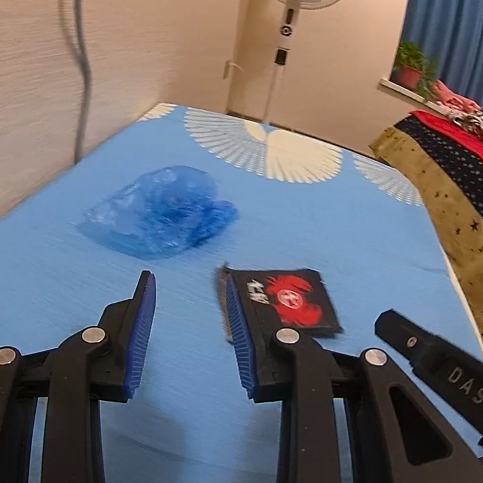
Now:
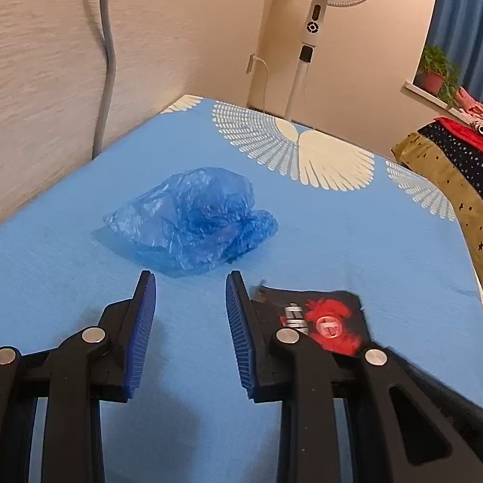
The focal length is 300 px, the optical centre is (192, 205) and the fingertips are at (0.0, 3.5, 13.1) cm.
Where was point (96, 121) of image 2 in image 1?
[76, 131]
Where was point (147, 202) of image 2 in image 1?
[120, 198]
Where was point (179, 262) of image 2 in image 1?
[149, 247]
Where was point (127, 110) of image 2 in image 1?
[105, 120]
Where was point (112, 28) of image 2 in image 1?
[88, 48]
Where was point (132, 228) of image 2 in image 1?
[108, 221]
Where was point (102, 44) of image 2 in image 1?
[79, 62]
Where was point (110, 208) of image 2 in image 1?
[89, 204]
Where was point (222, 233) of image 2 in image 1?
[186, 221]
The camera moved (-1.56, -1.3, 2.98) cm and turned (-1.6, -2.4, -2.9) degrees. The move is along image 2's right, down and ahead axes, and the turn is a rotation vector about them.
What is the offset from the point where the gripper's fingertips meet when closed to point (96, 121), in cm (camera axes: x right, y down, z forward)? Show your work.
Match in image 1: (76, 131)
Lens distortion: too large to triangulate
Estimated depth ≈ 27.9 cm
Right of the camera ≈ -9.5 cm
Down from the camera ≈ -8.3 cm
Offset = (right, down, depth) - fingertips = (-9.5, -8.3, 27.9) - (0.0, 3.5, 13.1) = (-9.5, -11.8, 14.8) cm
Is that point where the fingertips would close? no
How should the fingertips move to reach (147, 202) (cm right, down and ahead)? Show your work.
Match in image 1: (120, 198)
Lens distortion: small
Corrected for the turn = (120, 198) rotated by (1.6, 2.4, 2.9) degrees = (134, 186)
Parallax in y = 186 - 202 = -16 px
Pixels from centre = 186 - 205 = -19 px
Depth = (focal length · move down - pixels from centre · move ahead) / parallax = (300 · (-1.3) - (-19) · 2.98) / (-16) = (-390 - (-56.62)) / (-16) = -333.38 / (-16) = 20.8 cm
Right of the camera = (x - centre x) · depth / focal length = (147 - 192) · 20.8 / 300 = -3.1 cm
Down from the camera = (y - centre y) · depth / focal length = (202 - 205) · 20.8 / 300 = -0.2 cm
Offset = (right, down, depth) - fingertips = (-3.1, -0.2, 20.8) - (0.0, 3.5, 13.1) = (-3.1, -3.7, 7.7) cm
Is that point where the fingertips would close? no
